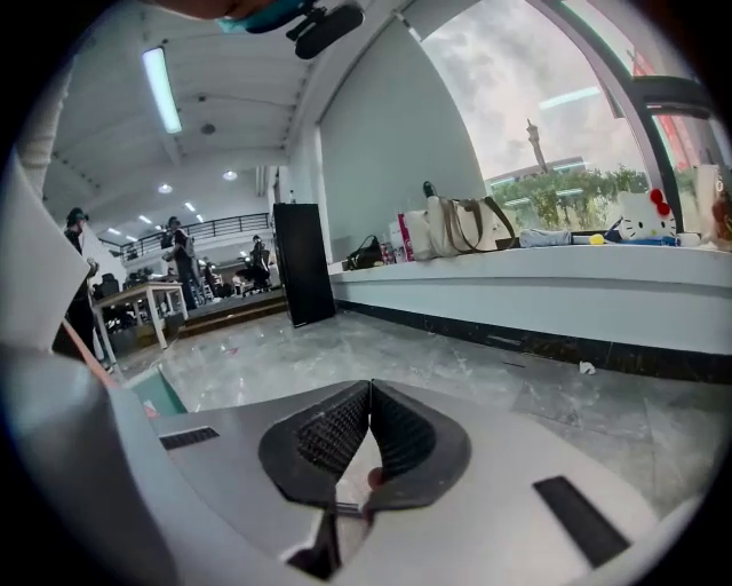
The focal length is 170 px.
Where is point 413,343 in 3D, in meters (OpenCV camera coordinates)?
(0.212, 0.241, 0.801)

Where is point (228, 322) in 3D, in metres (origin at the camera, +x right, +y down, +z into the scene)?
(-1.879, 0.379, 1.926)

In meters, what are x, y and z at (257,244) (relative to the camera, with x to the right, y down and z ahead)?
(-2.362, -1.050, 3.246)

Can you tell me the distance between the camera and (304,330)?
1.324 m

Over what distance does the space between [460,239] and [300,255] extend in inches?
48.35

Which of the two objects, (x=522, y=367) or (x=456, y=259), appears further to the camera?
(x=456, y=259)

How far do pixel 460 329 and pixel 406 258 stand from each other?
48.5cm

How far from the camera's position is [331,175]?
1797 mm

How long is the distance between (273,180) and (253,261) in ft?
13.768

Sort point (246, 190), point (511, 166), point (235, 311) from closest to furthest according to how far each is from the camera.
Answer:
point (511, 166) < point (235, 311) < point (246, 190)

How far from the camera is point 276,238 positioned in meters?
1.292

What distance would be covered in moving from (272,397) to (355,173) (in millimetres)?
1784

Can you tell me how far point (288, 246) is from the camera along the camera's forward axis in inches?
52.65

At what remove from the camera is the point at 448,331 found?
78.3 centimetres

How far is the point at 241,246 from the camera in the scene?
5650mm

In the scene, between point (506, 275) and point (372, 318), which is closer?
point (506, 275)

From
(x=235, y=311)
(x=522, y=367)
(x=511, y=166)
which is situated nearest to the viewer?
(x=522, y=367)

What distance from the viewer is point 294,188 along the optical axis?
2.411 m

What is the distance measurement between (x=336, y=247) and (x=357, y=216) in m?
0.558

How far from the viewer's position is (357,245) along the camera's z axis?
1.648m

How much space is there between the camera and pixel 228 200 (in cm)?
495.0

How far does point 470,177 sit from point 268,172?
7169mm

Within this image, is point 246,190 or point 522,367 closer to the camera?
point 522,367
